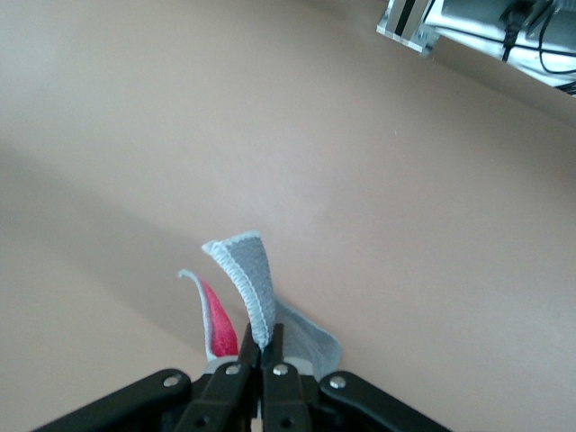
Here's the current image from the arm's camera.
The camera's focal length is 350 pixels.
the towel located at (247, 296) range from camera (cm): 14.5
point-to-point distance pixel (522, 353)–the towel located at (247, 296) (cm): 42.1
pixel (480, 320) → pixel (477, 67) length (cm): 33.8
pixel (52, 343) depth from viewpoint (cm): 45.5
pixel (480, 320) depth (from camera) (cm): 42.3
